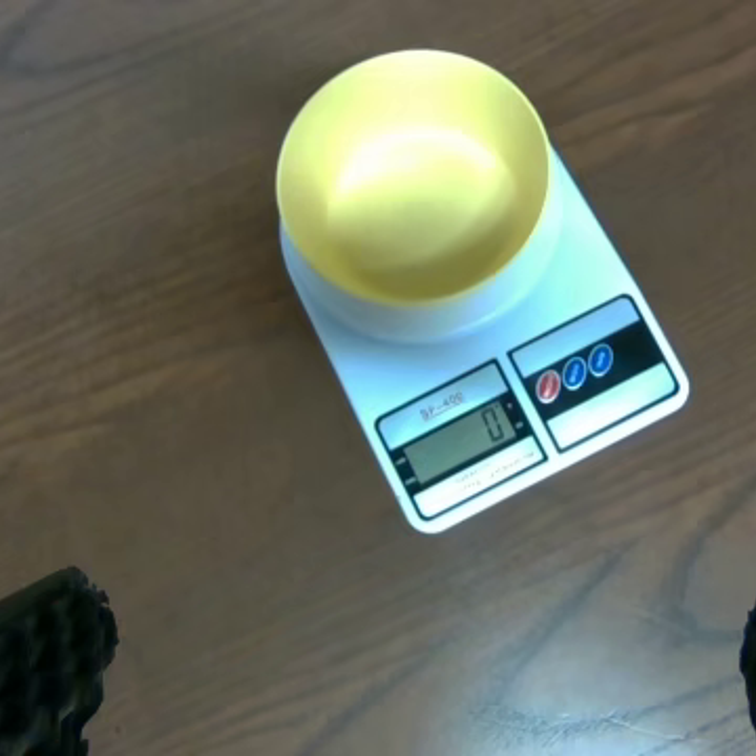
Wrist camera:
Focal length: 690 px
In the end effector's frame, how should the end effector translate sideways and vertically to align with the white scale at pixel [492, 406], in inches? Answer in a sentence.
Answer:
Move 1 in right and 3 in down.
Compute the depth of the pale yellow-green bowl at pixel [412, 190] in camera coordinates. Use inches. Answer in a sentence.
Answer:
I'd estimate 13 in.
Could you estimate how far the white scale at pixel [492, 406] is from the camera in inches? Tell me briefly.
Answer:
Somewhere near 13 in.
